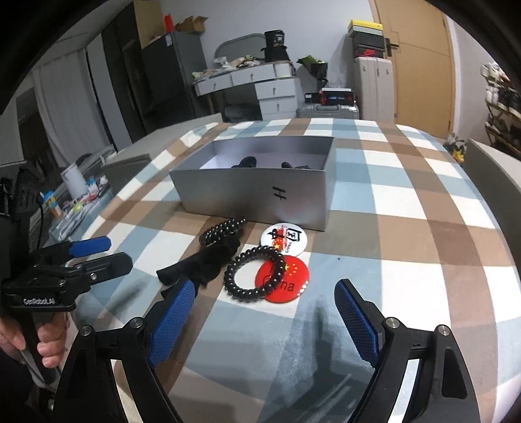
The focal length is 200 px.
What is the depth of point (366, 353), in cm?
6.3
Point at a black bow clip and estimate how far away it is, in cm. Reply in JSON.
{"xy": [198, 265], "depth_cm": 16.2}
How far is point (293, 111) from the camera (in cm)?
151.7
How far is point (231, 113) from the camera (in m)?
1.805
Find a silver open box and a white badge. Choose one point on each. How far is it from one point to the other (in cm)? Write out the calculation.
Silver open box: pixel (257, 195), depth ≈ 19.0 cm
White badge: pixel (286, 240), depth ≈ 18.0 cm
Difference in the image plane ≈ 5.0 cm
Depth difference = 19.0 − 18.0 = 1.0 cm
Distance = √(difference in the image plane² + depth difference²) = √(5.0² + 1.0²) = 5.1 cm
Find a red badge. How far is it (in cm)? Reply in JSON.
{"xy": [285, 285], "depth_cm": 14.6}
